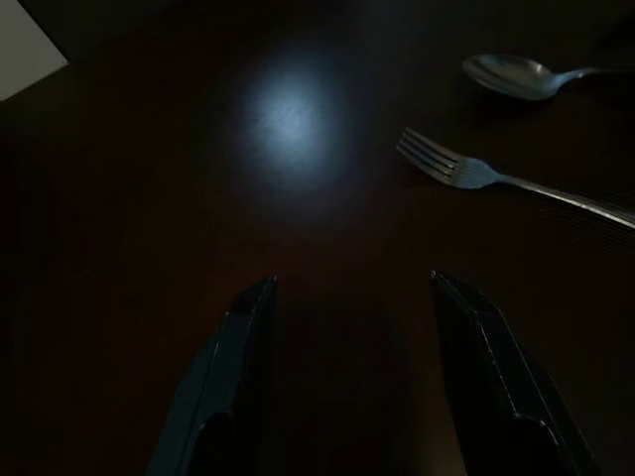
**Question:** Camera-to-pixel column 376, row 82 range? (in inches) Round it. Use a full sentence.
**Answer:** The camera is separated from pixel column 376, row 82 by 11 inches.

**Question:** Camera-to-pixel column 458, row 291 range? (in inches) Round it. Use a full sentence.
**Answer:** The camera is separated from pixel column 458, row 291 by 4 inches.

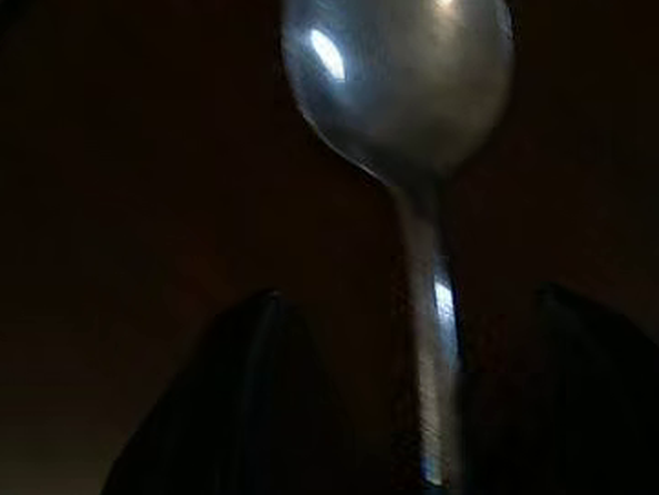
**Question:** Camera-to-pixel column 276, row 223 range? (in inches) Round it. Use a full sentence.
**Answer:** The camera is separated from pixel column 276, row 223 by 5 inches.

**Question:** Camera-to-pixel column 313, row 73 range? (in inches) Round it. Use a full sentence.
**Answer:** The camera is separated from pixel column 313, row 73 by 5 inches.

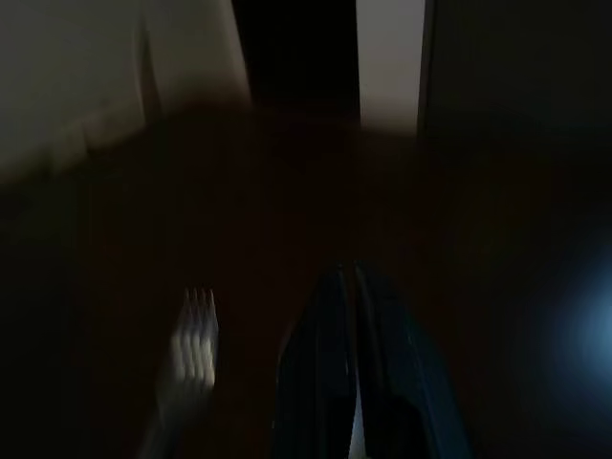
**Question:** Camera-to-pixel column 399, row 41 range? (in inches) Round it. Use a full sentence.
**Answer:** The camera is separated from pixel column 399, row 41 by 33 inches.

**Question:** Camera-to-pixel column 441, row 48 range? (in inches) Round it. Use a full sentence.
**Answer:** The camera is separated from pixel column 441, row 48 by 32 inches.

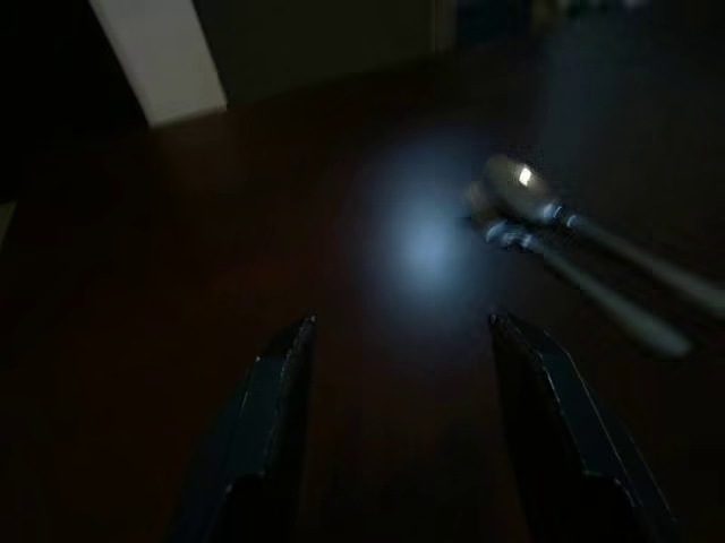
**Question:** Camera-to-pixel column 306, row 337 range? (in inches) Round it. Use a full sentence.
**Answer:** The camera is separated from pixel column 306, row 337 by 4 inches.

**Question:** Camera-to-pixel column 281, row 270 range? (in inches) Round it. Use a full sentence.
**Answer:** The camera is separated from pixel column 281, row 270 by 12 inches.

